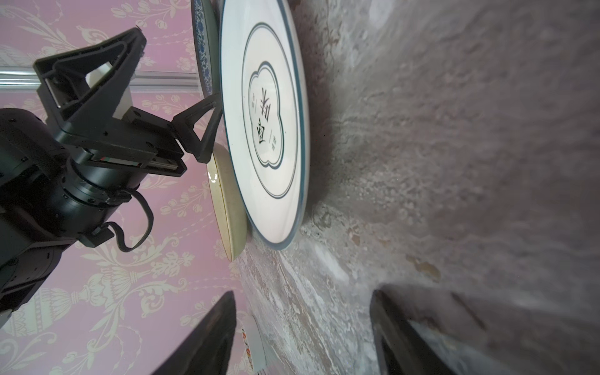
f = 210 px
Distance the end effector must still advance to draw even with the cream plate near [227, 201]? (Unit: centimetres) 15.6
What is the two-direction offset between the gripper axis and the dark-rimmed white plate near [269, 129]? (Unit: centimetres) 2.5 to the left, then 5.1 up
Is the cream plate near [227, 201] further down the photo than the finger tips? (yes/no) no
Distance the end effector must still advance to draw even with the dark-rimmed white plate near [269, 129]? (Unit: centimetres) 9.9
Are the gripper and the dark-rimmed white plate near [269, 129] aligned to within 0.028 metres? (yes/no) no
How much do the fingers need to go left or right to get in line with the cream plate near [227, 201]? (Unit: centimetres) 9.1 to the left
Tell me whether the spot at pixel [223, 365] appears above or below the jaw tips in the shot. below
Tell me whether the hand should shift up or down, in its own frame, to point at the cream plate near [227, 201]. down
